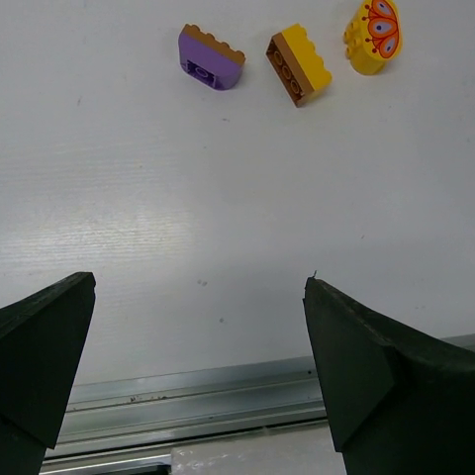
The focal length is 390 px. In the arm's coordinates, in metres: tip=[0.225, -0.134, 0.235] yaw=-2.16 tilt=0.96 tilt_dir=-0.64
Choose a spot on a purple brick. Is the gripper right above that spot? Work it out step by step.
Purple brick: at (203, 63)
Spot straight below the gripper: (188, 275)
Gap right in the image ≈ 0.009 m
Gap up in the image ≈ 0.191 m
Image right, in the arm's axes = (cos(yaw), sin(yaw)) = (cos(-2.16), sin(-2.16)) = (-0.556, -0.831)
Image up, in the arm's axes = (-sin(yaw), cos(yaw)) = (0.831, -0.556)
Move = gap right × image right + gap up × image up = 0.009 × (-0.556, -0.831) + 0.191 × (0.831, -0.556) = (0.154, -0.114) m
Goal = tip + move = (0.225, -0.134) + (0.154, -0.114) = (0.379, -0.248) m
Length of the move = √(0.154² + (-0.114)²) = 0.192 m
Lined up (within 0.02 m)? 0.192 ≥ 0.02, so no
